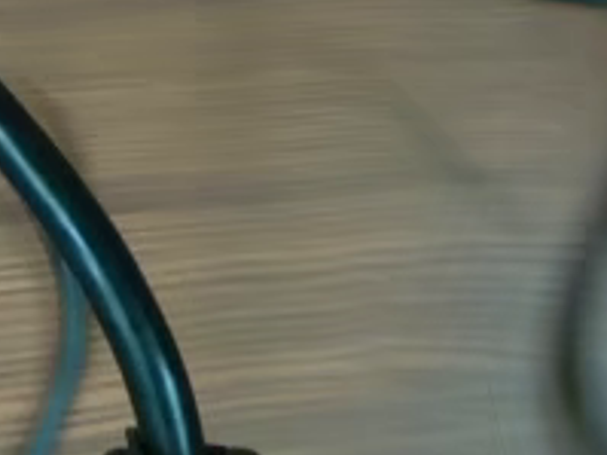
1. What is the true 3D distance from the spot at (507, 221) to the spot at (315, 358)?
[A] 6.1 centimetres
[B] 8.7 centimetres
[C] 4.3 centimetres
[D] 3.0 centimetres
A
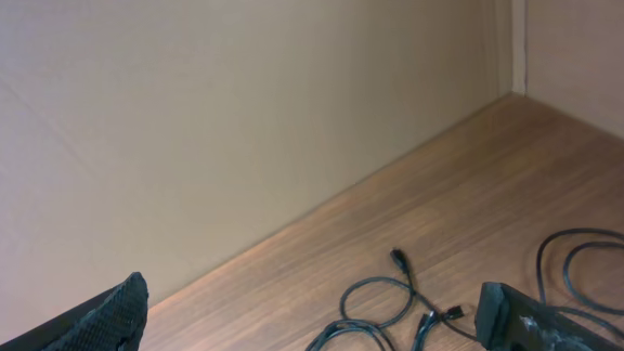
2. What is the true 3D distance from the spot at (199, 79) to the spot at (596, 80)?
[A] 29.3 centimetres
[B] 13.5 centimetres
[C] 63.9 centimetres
C
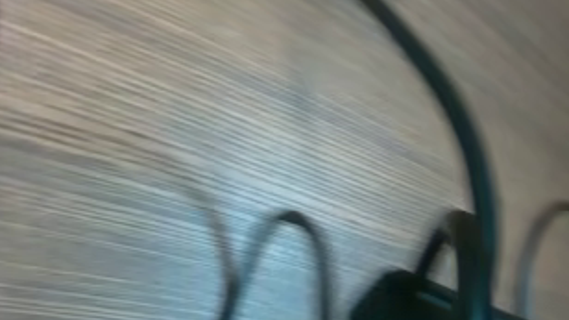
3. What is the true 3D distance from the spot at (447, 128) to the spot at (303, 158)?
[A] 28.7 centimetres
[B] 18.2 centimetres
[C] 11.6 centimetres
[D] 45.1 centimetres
C
